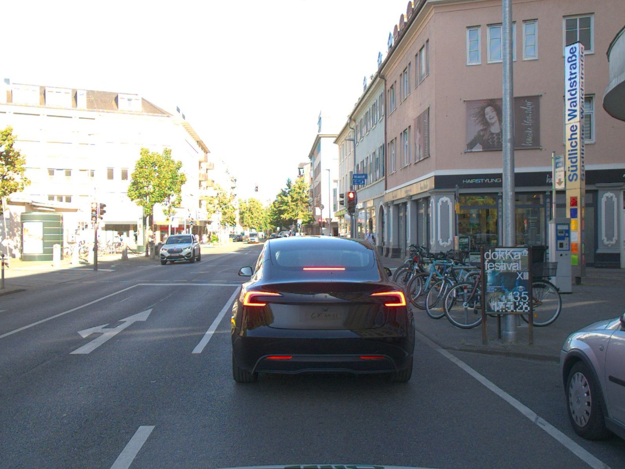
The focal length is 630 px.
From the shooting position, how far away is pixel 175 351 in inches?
320

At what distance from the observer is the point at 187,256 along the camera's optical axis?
34297mm

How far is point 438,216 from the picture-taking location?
27417mm

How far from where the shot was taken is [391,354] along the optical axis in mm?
5801

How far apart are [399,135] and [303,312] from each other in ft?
102

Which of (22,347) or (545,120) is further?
(545,120)

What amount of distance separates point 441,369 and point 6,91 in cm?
8144

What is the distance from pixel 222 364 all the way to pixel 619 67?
7984mm

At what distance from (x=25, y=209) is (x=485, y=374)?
4158 cm

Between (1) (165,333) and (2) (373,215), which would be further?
(2) (373,215)

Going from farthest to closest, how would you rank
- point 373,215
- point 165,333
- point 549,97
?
point 373,215
point 549,97
point 165,333

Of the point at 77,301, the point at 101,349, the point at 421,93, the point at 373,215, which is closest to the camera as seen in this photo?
the point at 101,349

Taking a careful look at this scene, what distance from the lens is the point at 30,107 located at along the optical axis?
77018mm

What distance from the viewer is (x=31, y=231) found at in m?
35.8

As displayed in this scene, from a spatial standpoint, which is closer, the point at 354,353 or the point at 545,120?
the point at 354,353

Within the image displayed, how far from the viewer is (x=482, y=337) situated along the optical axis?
914 centimetres

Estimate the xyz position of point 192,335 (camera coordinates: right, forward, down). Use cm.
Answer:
(-179, 936, 144)

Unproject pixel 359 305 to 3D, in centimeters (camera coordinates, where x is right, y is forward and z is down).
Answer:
(42, 573, 61)

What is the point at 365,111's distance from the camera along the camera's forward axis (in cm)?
4845

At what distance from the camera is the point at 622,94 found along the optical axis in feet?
36.0

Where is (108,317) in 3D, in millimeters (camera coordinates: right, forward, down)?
(-3756, 11519, 1457)

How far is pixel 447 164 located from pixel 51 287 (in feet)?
54.4

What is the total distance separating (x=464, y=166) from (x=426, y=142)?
2.55 m
